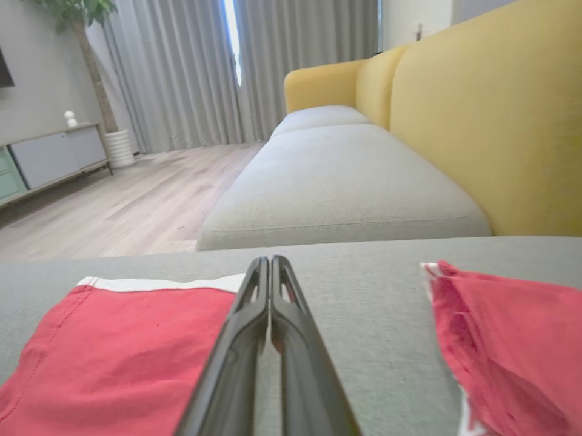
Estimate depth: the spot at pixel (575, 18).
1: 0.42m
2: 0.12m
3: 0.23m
1: 0.42m
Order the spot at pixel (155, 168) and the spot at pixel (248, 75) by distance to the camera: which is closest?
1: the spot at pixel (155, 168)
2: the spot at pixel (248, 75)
1: the spot at pixel (155, 168)
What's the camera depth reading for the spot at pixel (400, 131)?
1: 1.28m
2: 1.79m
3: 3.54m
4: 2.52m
1: 1.28m
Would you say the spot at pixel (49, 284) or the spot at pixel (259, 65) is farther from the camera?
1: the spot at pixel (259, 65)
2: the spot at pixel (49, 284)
1: the spot at pixel (259, 65)
